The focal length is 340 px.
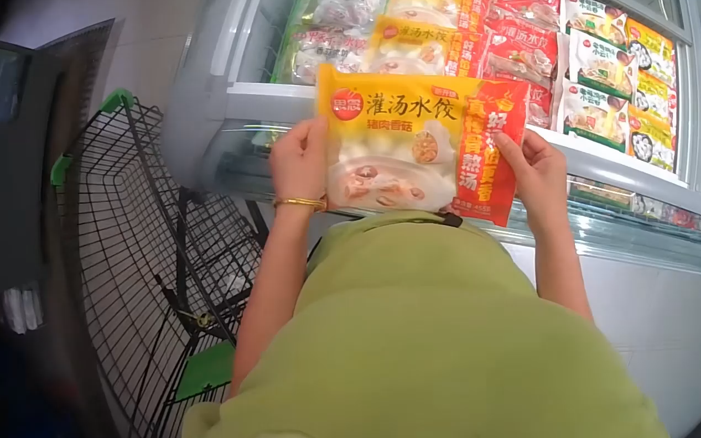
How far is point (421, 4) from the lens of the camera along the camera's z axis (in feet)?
2.17

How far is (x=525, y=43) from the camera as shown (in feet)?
2.34

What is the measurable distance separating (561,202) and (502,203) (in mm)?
81

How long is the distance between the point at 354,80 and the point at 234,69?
0.21m

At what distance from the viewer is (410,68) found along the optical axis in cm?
61.7

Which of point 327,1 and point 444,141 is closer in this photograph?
point 444,141

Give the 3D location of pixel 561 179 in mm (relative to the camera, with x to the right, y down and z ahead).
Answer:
(221, -44, 307)

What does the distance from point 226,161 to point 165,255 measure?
56.1cm

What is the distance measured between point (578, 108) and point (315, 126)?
2.211 feet

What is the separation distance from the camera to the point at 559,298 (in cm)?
31.0

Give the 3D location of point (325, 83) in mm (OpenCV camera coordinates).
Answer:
(-32, -151, 362)

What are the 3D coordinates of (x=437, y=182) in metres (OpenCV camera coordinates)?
(0.100, -0.043, 0.381)

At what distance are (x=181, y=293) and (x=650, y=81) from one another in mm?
1664

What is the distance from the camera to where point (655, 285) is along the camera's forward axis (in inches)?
45.58

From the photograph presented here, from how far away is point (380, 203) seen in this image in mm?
418

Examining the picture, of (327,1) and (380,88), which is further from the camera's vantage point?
(327,1)

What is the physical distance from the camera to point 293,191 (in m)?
0.36

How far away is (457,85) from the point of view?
334 mm

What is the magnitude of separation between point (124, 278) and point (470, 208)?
92.2cm

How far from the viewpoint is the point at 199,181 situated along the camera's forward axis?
1.685ft
